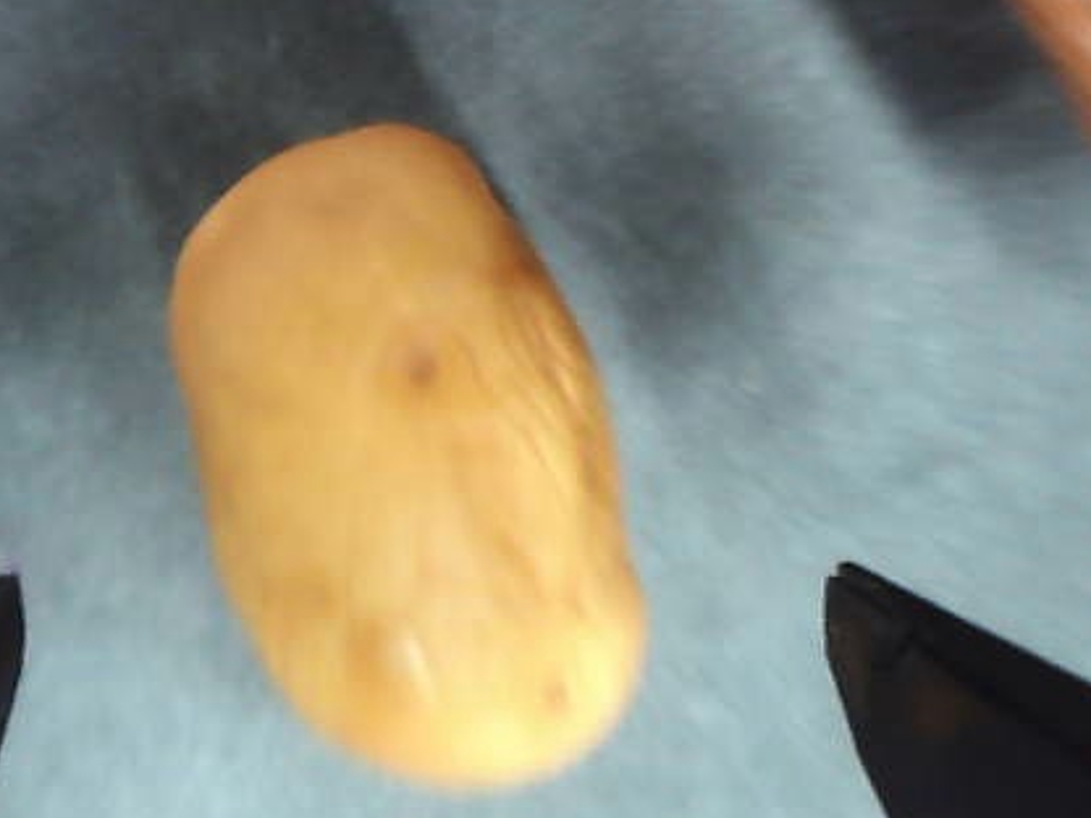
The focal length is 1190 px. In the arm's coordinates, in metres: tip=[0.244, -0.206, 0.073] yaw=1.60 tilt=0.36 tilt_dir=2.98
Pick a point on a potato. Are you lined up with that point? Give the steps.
Potato: at (405, 452)
Going straight down, the gripper lands at: (423, 594)
Offset right in the picture ≈ -0.003 m
Offset up in the picture ≈ 0.016 m
Picture right, in the arm's axes = (cos(yaw), sin(yaw)) = (cos(1.60), sin(1.60)) = (-0.029, 1.000)
Picture up, in the arm's axes = (-sin(yaw), cos(yaw)) = (-1.000, -0.029)
Move = offset right × picture right + offset up × picture up = -0.003 × (-0.029, 1.000) + 0.016 × (-1.000, -0.029) = (-0.016, -0.003) m
Goal = tip + move = (0.244, -0.206) + (-0.016, -0.003) = (0.228, -0.209) m
Length of the move = √((-0.016)² + (-0.003)²) = 0.016 m
Lined up (within 0.02 m)? 0.016 < 0.02, so yes
